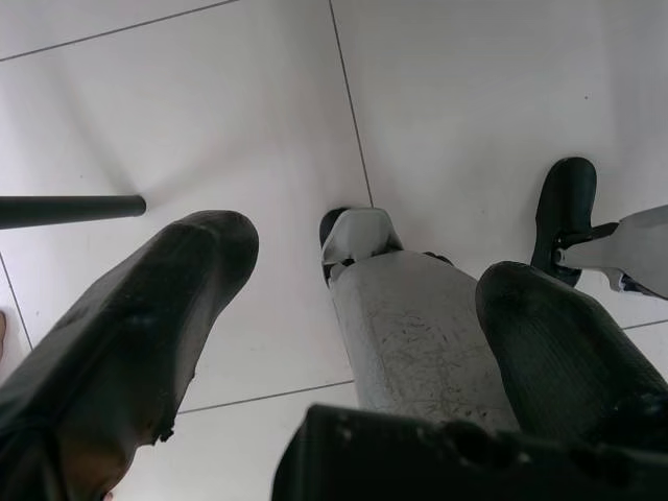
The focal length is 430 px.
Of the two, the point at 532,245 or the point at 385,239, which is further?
the point at 532,245

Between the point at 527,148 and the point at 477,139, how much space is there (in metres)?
0.068

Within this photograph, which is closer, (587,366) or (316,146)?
(587,366)

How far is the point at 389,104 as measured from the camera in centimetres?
56.4

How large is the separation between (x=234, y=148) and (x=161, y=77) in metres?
0.133

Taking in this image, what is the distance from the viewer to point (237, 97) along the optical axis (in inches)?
22.33

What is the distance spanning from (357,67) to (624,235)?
37.2 centimetres

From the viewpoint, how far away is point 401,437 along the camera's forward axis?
4.8 centimetres

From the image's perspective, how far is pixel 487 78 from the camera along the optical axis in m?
0.556

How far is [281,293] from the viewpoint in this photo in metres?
0.609

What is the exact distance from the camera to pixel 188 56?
558 millimetres

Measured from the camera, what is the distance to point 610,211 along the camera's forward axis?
57.2cm

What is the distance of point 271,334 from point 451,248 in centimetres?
28.5

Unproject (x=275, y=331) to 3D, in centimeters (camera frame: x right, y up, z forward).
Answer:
(-9.5, -12.0, 62.0)

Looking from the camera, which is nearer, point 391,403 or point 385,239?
point 391,403

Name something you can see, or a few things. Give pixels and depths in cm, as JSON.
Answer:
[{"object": "tiled floor", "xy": [438, 116], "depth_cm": 56.4}]

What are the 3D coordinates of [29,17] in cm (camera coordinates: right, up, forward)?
(-40.7, 30.4, 55.5)

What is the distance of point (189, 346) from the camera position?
72 mm
